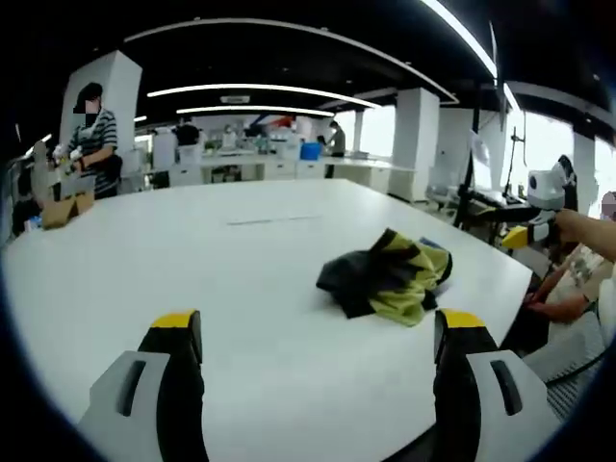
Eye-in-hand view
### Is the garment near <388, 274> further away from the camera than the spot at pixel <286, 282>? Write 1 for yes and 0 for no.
0

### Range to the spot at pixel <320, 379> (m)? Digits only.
0.170

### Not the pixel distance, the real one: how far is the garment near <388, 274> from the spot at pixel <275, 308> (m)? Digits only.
0.168

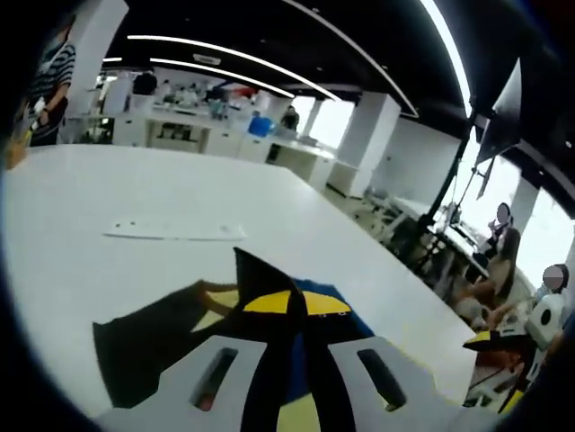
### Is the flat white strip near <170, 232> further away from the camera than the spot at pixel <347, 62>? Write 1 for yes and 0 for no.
0

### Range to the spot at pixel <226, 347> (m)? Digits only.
0.057

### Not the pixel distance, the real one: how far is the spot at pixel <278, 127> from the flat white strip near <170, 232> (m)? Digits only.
2.944

